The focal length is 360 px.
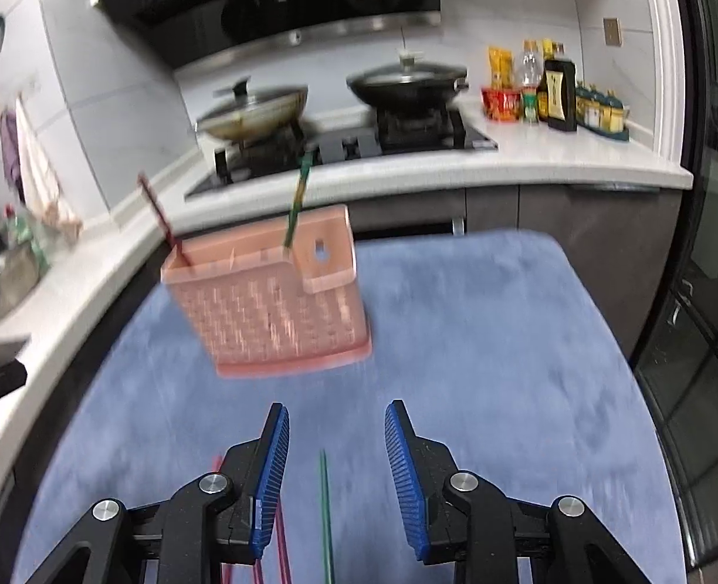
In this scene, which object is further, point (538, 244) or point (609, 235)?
point (609, 235)

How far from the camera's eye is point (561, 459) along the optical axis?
25.3 centimetres

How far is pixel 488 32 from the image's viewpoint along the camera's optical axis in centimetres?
93.0

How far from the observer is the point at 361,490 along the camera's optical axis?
0.882 ft

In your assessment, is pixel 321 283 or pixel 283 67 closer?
pixel 321 283

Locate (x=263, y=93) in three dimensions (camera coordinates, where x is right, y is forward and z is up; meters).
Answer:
(-0.247, 0.853, 0.540)

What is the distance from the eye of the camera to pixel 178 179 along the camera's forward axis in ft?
3.374

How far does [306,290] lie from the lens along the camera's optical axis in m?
0.326

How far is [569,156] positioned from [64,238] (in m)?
1.287

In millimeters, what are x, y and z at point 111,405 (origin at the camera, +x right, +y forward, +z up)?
(-326, 383, -144)

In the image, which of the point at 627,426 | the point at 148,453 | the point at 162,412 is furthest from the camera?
the point at 162,412

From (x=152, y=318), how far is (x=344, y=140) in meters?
0.564

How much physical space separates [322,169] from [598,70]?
1.035m

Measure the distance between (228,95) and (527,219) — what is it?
3.428 ft

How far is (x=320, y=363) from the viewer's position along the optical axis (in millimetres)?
387

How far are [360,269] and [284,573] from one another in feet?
1.305

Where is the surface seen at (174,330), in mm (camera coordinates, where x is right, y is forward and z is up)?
(-272, 487, -53)

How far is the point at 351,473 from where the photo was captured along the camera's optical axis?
0.930ft

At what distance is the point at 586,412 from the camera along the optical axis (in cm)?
28.2

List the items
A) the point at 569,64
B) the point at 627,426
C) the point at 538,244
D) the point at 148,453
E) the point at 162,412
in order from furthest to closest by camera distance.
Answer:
the point at 569,64 > the point at 538,244 > the point at 162,412 > the point at 148,453 > the point at 627,426

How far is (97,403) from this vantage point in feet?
1.273

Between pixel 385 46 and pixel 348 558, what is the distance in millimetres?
1271

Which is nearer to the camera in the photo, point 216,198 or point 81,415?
point 81,415
